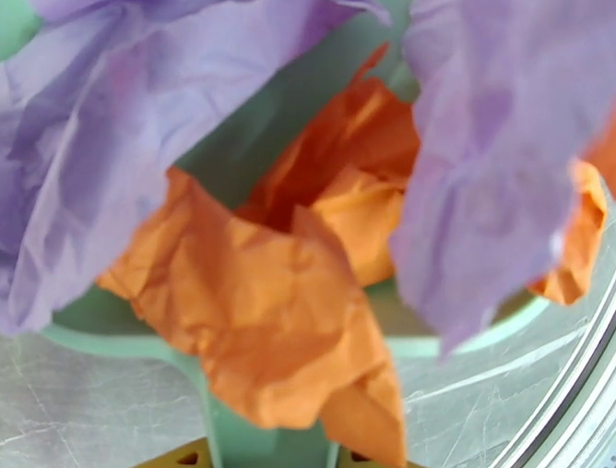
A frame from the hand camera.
What distance separates point (317, 305) from the camera (millimetres)? Roughly is fine.
50

Tell me which of point (124, 343) and point (508, 354) is more distant from the lens.
point (508, 354)

Is the distance from the camera to point (349, 117) smaller than the distance from the camera to point (151, 386)? True or false?
true

Is point (160, 432) or point (210, 415) the nearer one?
point (210, 415)

In the actual world, point (210, 415) is how far from point (508, 354) (millimetres)? Roughly is fine.
149

